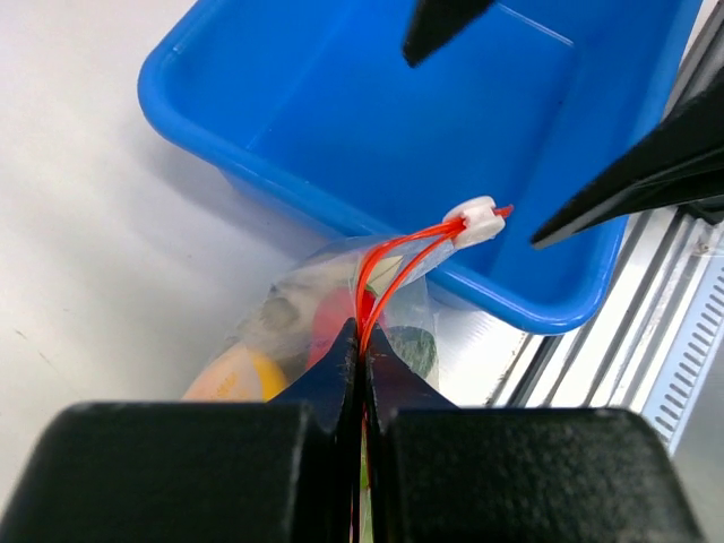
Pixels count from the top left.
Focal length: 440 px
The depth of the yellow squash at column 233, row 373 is 18.0 cm.
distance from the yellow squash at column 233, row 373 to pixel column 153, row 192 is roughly 24.1 cm
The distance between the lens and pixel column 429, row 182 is 40.0 cm.
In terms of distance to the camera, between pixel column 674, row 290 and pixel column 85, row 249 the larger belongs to pixel column 674, row 290.
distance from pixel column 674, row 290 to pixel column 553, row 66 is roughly 25.5 cm
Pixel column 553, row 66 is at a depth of 45.7 cm.
